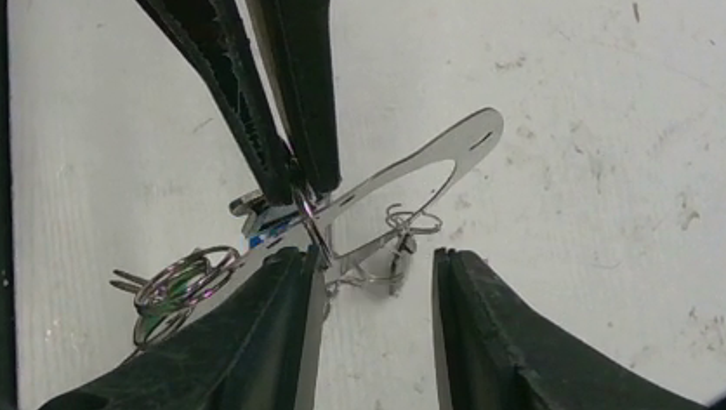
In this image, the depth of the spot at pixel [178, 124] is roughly 0.369 metres.
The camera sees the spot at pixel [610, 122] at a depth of 0.423 metres.
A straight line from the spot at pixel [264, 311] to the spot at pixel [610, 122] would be 0.358 metres long.
